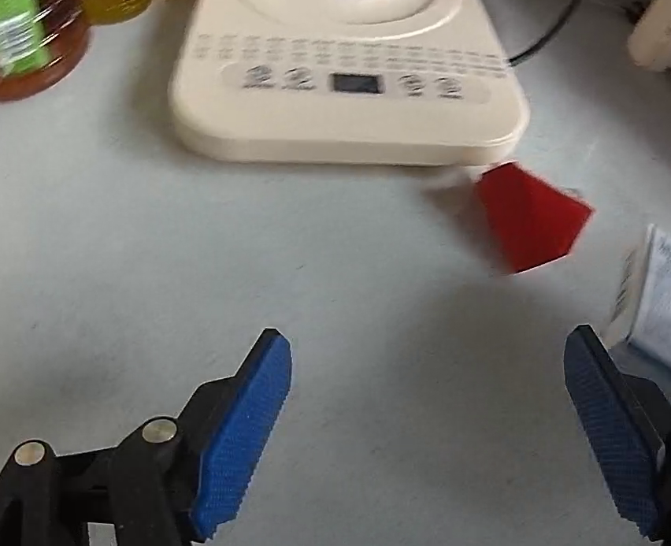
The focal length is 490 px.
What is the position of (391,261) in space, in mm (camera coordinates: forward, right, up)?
(200, 23, 5)

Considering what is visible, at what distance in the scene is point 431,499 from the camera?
0.158 meters

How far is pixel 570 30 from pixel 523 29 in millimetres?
50

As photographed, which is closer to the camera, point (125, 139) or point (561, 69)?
point (125, 139)

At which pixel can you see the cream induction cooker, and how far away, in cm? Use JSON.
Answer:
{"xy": [346, 53], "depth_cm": 22.0}

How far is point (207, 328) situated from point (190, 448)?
10.2cm

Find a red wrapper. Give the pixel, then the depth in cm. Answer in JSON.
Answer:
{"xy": [531, 219], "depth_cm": 19.1}

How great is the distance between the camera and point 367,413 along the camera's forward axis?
0.171 metres

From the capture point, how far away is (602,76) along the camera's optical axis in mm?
287

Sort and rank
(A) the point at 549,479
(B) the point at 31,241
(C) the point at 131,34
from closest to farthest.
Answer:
(A) the point at 549,479 → (B) the point at 31,241 → (C) the point at 131,34

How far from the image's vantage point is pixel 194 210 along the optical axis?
0.201m

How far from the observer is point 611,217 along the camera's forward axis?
0.226 metres

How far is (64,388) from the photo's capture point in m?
0.160

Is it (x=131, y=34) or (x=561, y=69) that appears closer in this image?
(x=131, y=34)

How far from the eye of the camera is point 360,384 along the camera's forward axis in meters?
0.176

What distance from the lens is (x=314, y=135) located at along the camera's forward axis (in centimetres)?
19.3

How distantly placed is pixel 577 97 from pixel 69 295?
1.005ft

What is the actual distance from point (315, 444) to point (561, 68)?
281 mm

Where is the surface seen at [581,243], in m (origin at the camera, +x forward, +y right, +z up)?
(0.216, 0.120, 0.013)
